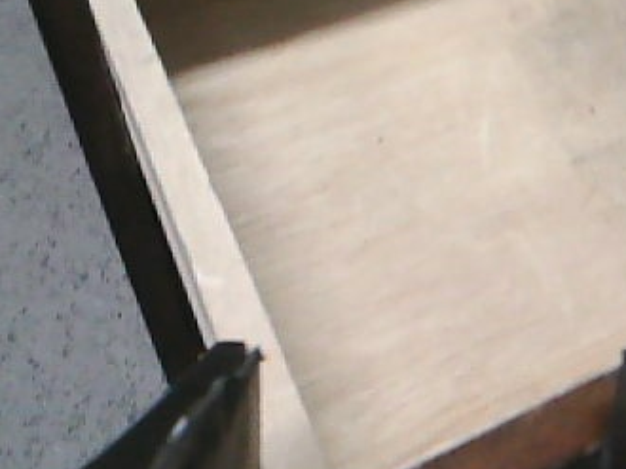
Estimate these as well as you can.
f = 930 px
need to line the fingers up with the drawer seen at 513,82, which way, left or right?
right
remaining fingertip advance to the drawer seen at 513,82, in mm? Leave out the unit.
164
